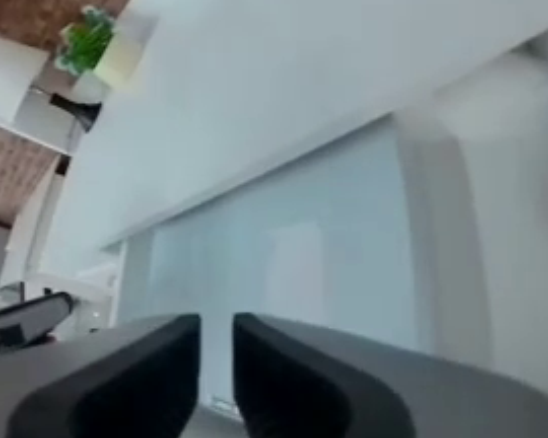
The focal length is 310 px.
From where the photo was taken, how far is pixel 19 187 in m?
1.54

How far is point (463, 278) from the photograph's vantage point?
198 millimetres

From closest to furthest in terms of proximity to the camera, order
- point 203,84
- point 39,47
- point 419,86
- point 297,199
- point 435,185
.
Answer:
point 419,86 < point 435,185 < point 297,199 < point 203,84 < point 39,47

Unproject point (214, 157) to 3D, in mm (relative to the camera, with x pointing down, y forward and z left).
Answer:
(-54, 264, 52)

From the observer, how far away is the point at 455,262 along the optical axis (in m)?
0.20

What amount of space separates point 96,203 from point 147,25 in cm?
48.7

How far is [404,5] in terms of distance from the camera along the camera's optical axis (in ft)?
0.56

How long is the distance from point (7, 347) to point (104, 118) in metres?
0.58

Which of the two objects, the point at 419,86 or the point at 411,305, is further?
the point at 411,305

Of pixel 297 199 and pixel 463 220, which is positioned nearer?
pixel 463 220

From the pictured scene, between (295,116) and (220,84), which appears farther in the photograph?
(220,84)

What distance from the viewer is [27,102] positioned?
2.231 ft

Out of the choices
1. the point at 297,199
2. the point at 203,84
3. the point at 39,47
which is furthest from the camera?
the point at 39,47

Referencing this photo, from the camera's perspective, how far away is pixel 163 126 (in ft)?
1.21

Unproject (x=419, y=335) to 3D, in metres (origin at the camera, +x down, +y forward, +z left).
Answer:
(0.073, 0.188, -0.091)

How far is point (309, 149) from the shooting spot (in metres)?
0.21

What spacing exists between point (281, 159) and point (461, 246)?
139mm

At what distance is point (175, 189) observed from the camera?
0.963 ft

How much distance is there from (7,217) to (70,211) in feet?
7.30

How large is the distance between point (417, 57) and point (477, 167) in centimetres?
10.0

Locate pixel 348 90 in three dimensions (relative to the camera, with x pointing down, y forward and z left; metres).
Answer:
(-0.080, 0.186, -0.049)

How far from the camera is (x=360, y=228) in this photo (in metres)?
0.23

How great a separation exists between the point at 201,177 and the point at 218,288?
0.11 meters
